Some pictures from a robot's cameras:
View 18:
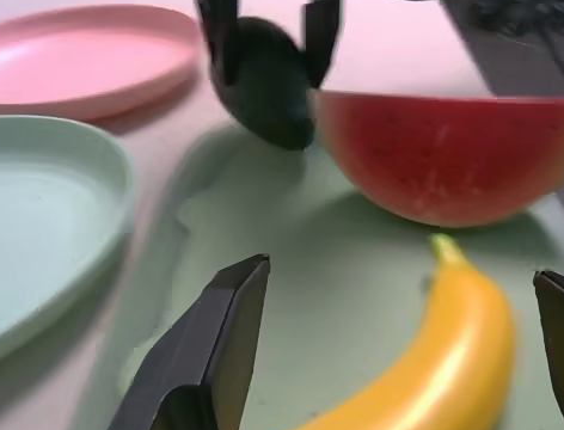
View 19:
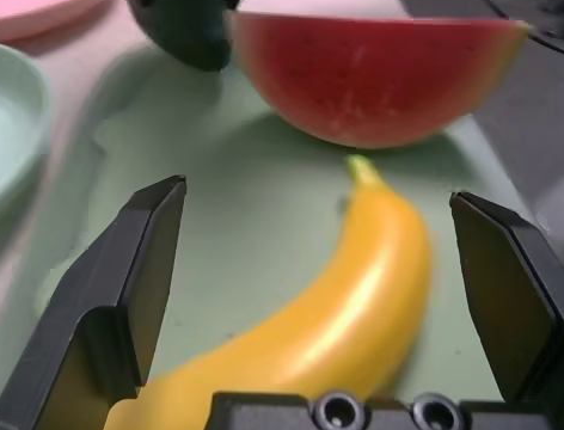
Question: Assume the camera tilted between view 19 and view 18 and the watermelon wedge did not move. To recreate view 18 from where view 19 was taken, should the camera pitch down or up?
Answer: up

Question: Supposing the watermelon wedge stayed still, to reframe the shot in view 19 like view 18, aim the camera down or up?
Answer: up

